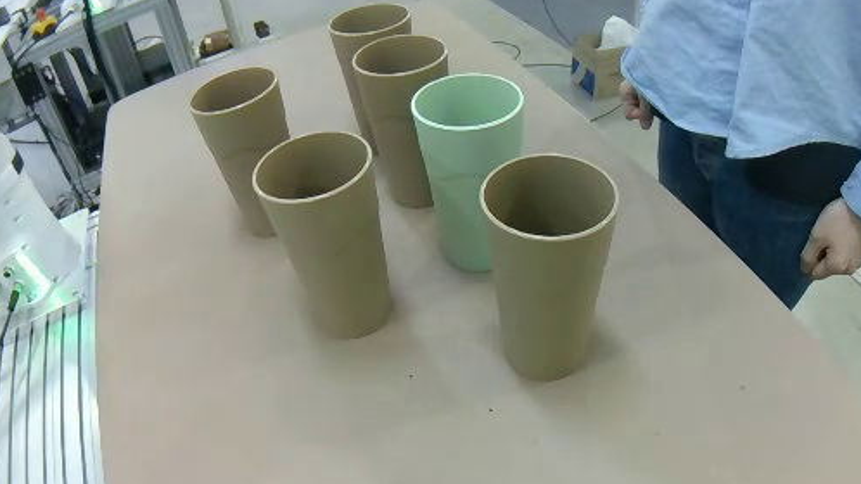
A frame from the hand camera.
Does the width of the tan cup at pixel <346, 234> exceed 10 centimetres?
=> No
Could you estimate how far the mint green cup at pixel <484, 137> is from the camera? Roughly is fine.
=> About 44 centimetres
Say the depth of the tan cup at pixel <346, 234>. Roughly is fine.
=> About 43 centimetres
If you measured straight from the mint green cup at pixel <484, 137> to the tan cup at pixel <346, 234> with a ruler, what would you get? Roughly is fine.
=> About 12 centimetres
